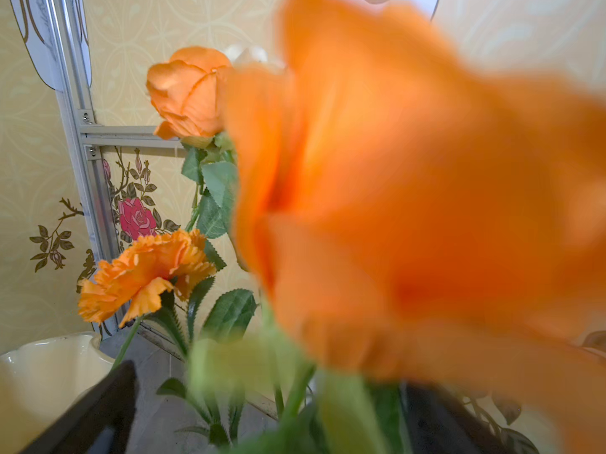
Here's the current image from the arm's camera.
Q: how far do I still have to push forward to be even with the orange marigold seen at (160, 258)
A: 6 cm
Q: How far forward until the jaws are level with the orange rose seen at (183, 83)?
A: 13 cm
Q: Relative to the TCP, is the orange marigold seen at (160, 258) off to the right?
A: no
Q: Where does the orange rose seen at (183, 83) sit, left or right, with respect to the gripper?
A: left
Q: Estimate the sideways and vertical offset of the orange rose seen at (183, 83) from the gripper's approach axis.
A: 5 cm left / 8 cm up
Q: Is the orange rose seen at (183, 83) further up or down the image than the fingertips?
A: up
